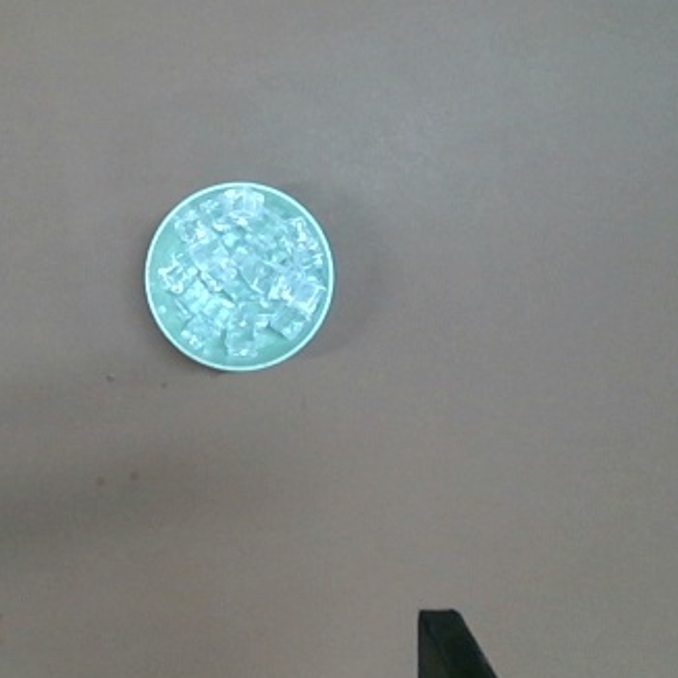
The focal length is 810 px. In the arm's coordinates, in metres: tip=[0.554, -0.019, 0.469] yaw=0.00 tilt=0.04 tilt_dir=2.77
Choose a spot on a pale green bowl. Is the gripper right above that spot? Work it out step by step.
Pale green bowl: at (275, 352)
Going straight down, the gripper lands at: (239, 357)
Offset right in the picture ≈ 0.027 m
Offset up in the picture ≈ 0.004 m
Picture right, in the arm's axes = (cos(yaw), sin(yaw)) = (cos(0.00), sin(0.00)) = (1.000, 0.000)
Picture up, in the arm's axes = (-sin(yaw), cos(yaw)) = (0.000, 1.000)
Move = offset right * picture right + offset up * picture up = 0.027 * (1.000, 0.000) + 0.004 * (0.000, 1.000) = (0.027, 0.004) m
Goal = tip + move = (0.554, -0.019) + (0.027, 0.004) = (0.581, -0.015) m
Distance to move = sqrt(0.027^2 + 0.004^2) = 0.027 m
Lined up (within 0.02 m)? 0.027 >= 0.02, so no
